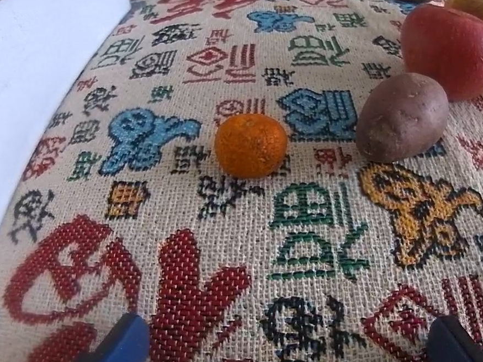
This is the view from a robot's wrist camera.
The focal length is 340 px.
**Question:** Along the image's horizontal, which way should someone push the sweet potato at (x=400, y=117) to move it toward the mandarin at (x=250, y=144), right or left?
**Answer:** Left

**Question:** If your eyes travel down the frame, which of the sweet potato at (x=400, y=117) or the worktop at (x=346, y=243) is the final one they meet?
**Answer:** The worktop

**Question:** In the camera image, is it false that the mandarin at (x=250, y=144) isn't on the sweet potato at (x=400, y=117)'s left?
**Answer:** Yes

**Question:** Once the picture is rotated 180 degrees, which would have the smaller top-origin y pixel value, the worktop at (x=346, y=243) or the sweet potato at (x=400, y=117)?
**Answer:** The worktop

